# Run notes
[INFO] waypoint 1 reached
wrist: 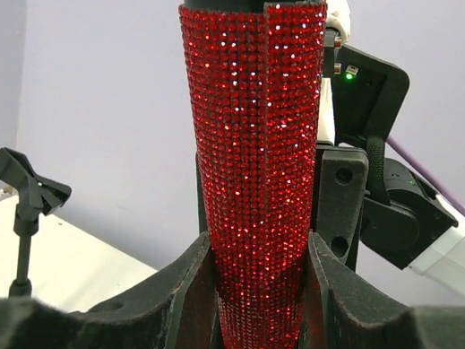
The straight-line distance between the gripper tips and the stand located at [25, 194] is 0.336 m.
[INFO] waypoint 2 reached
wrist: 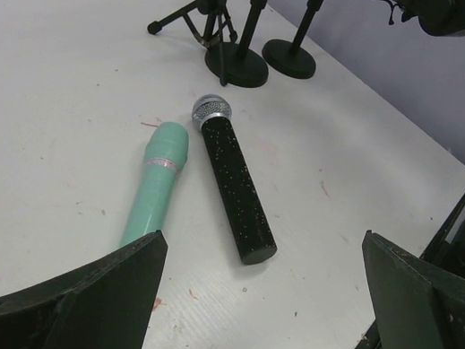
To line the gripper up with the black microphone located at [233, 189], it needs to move 0.042 m to the left.
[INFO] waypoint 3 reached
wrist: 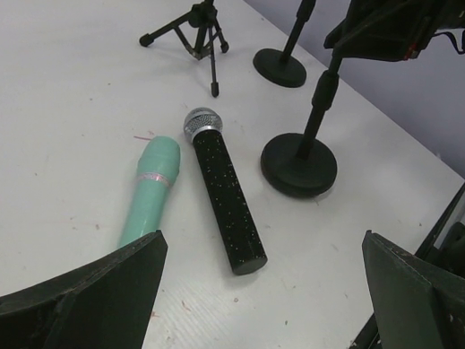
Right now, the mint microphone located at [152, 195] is 0.244 m from the gripper tips.
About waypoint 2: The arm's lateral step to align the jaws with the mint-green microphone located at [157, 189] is 0.112 m to the left.
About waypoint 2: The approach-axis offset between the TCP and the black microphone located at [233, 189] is 0.171 m.
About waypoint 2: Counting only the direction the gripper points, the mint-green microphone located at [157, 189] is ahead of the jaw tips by 0.145 m.
